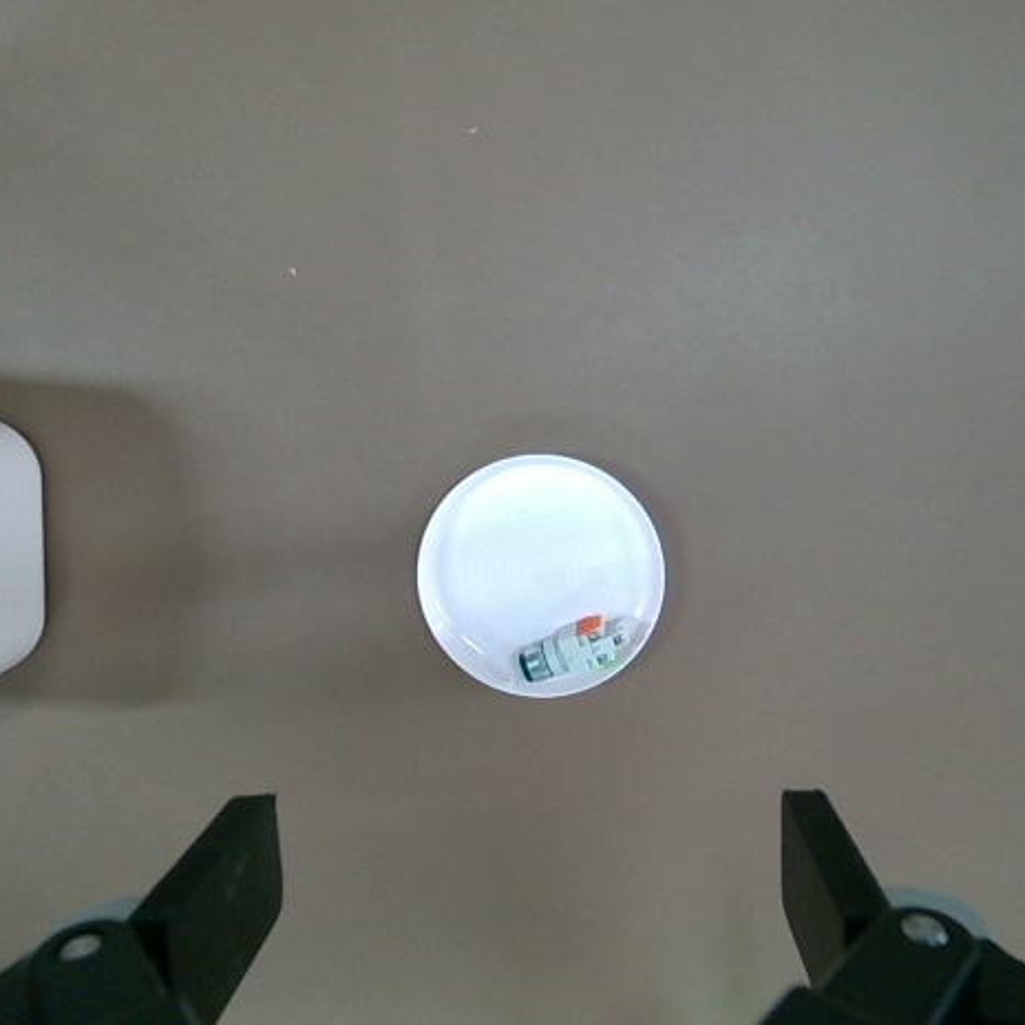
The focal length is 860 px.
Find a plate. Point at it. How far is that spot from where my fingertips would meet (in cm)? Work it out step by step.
Where the fingertips would meet: at (530, 809), depth: about 16.4 cm
Plate: at (540, 551), depth: about 64.5 cm
Forward = object depth - fingertip depth = 64.5 - 16.4 = 48.1 cm
Right of the fingertips: about -2.4 cm
Down from the fingertips: about -2.0 cm
Distance = sqrt(forward^2 + right^2 + down^2) = sqrt(48.1^2 + (-2.4)^2 + (-2.0)^2) = 48.2 cm
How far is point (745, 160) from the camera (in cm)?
61.1
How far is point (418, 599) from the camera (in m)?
0.659
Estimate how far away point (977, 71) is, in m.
0.599
